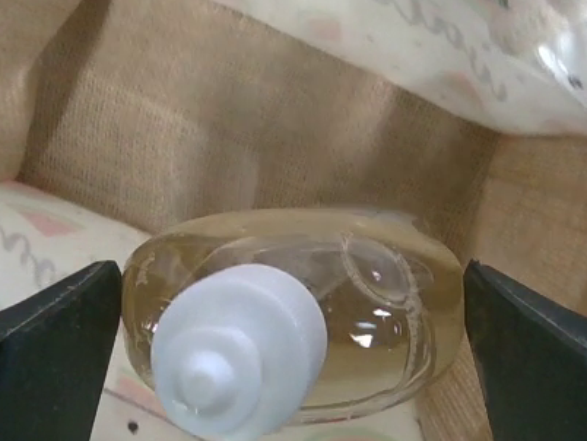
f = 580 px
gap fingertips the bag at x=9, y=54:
5.3 inches.
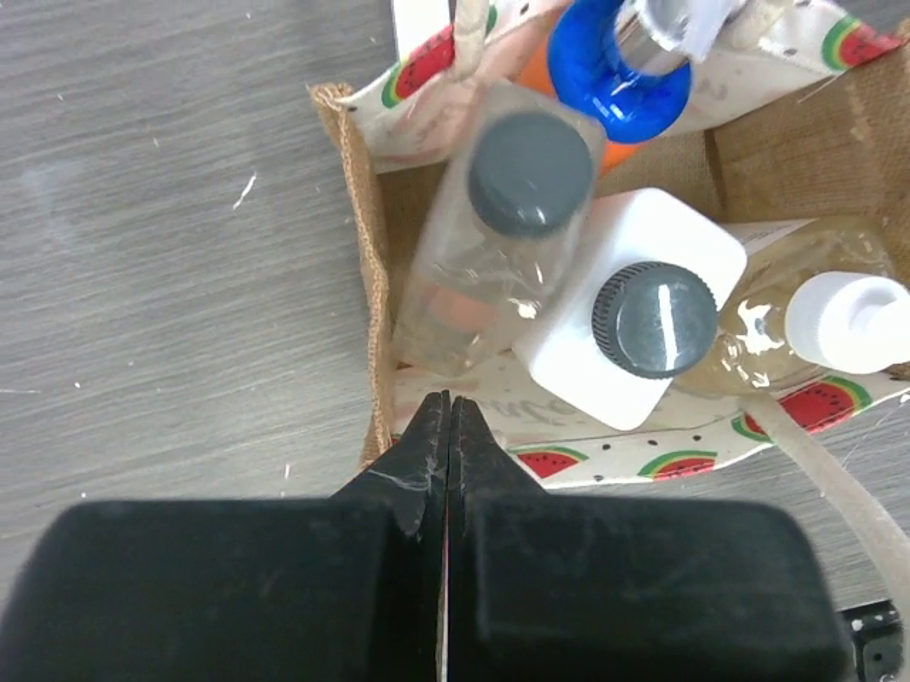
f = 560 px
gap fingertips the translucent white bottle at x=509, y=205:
2.3 inches.
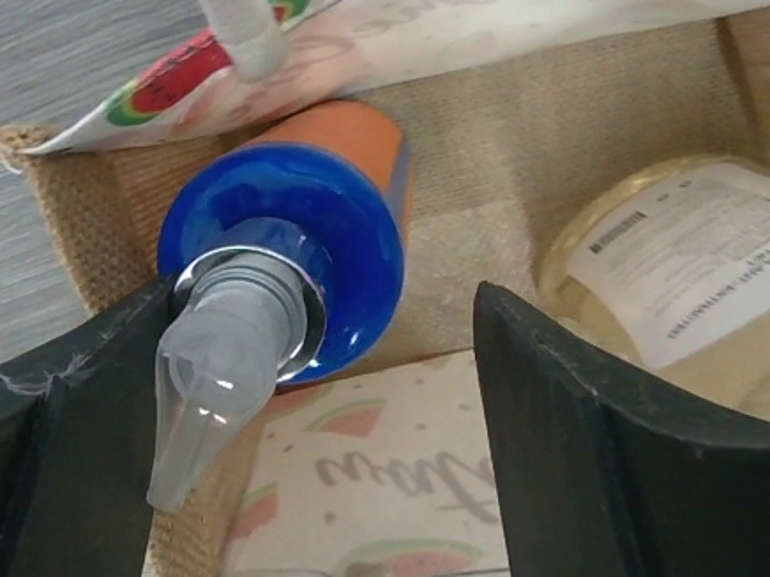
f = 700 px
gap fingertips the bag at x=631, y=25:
6.6 inches.
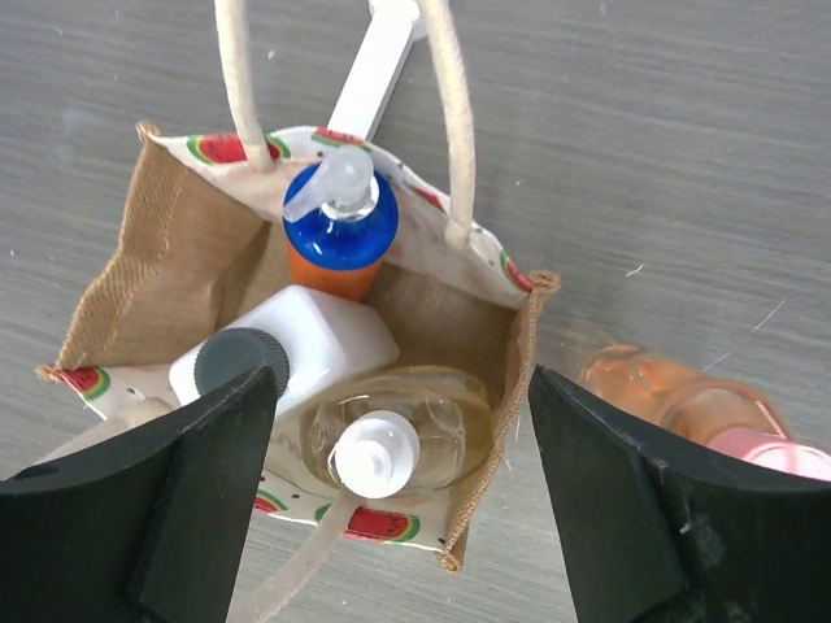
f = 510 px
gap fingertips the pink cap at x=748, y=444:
4.7 inches.
